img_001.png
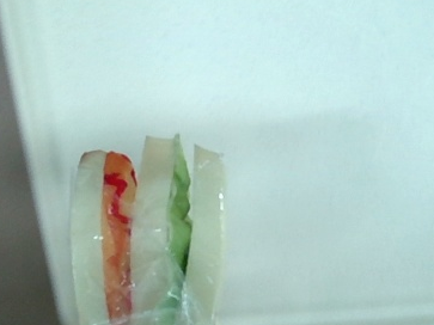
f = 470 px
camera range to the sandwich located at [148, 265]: 12.7 cm
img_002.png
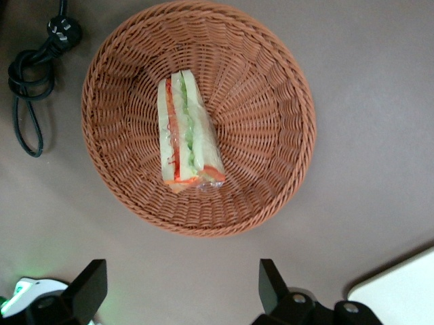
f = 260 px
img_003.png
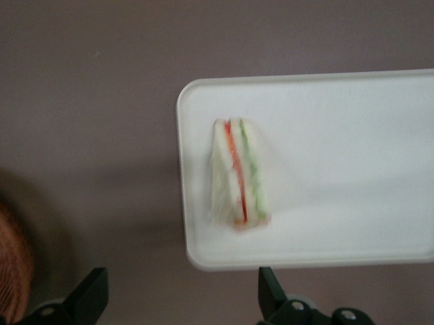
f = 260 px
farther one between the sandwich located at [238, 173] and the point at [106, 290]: the sandwich located at [238, 173]
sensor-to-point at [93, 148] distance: 36.9 cm
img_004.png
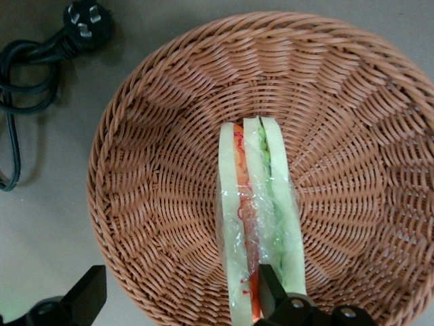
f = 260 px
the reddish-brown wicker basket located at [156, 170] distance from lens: 25.7 cm
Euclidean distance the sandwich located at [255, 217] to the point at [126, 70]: 18.4 cm
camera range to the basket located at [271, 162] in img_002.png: 36.2 cm
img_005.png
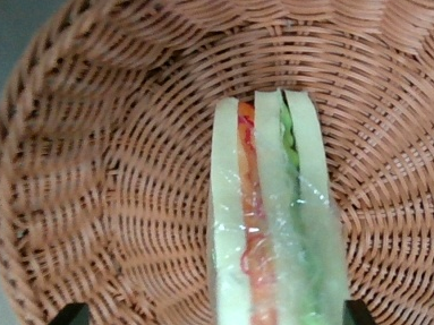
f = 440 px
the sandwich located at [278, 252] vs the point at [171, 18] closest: the sandwich located at [278, 252]
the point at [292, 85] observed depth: 21.2 cm
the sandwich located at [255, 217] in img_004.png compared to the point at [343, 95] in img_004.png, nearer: the sandwich located at [255, 217] in img_004.png
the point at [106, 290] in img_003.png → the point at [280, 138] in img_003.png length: 28.1 cm
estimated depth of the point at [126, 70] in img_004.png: 24.9 cm
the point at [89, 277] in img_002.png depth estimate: 12.6 cm
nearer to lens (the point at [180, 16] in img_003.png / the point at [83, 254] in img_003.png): the point at [180, 16] in img_003.png
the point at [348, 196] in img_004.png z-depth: 23.0 cm
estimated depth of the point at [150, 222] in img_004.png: 26.9 cm
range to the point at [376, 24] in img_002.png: 29.7 cm
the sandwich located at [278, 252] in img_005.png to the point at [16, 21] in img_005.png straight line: 19.8 cm
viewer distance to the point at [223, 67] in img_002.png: 32.8 cm
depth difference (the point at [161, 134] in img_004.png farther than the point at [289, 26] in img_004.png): 7.5 cm
